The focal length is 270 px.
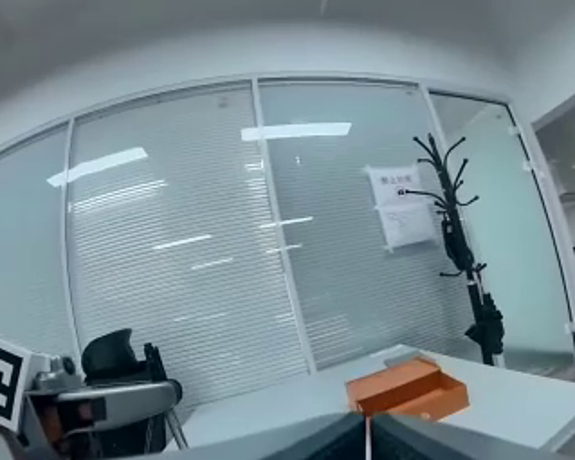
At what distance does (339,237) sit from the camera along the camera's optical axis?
1363mm

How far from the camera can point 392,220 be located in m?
1.39

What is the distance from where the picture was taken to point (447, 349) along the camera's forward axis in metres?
1.21

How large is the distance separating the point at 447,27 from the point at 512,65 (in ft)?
2.24

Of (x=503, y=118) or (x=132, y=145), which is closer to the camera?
(x=132, y=145)

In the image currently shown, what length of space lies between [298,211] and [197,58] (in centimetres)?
121.0

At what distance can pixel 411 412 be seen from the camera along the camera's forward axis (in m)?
0.43

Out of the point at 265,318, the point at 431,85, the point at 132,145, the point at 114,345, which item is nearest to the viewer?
the point at 114,345

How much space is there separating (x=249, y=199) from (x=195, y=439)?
3.411ft

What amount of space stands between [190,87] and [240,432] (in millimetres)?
1692

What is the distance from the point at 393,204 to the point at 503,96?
161.4 centimetres

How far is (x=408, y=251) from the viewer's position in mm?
1353

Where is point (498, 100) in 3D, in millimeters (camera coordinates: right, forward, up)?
(1653, 1761, 1176)

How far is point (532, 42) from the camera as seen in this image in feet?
4.98

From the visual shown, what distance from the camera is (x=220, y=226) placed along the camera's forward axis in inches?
53.15

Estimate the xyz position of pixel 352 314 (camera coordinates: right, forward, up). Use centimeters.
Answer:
(30.7, 125.6, -41.3)

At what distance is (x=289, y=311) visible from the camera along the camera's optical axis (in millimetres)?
1243

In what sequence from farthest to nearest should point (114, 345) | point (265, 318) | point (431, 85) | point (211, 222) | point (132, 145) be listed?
point (431, 85) > point (132, 145) > point (211, 222) > point (265, 318) > point (114, 345)

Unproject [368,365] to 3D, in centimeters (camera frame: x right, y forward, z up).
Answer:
(32.5, 102.1, -57.3)

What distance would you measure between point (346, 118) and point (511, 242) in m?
1.39

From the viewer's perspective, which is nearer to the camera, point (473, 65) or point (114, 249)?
point (114, 249)

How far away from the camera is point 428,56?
1792 mm
